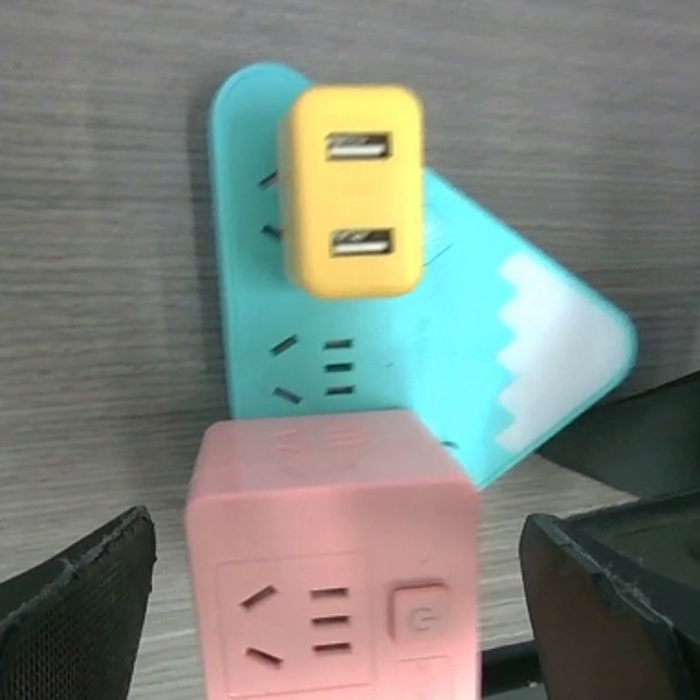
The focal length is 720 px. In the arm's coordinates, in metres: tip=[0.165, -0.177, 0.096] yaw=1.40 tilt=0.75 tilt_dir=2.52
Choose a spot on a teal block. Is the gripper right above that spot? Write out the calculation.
Teal block: at (504, 367)
Going straight down, the gripper lands at: (343, 531)
Offset right in the picture ≈ 0.064 m
Offset up in the picture ≈ 0.027 m
Picture right, in the arm's axes = (cos(yaw), sin(yaw)) = (cos(1.40), sin(1.40)) = (0.170, 0.985)
Picture up, in the arm's axes = (-sin(yaw), cos(yaw)) = (-0.985, 0.170)
Move = offset right × picture right + offset up × picture up = 0.064 × (0.170, 0.985) + 0.027 × (-0.985, 0.170) = (-0.016, 0.068) m
Goal = tip + move = (0.165, -0.177) + (-0.016, 0.068) = (0.149, -0.109) m
Length of the move = √((-0.016)² + 0.068²) = 0.070 m
Lined up (within 0.02 m)? 0.070 ≥ 0.02, so no
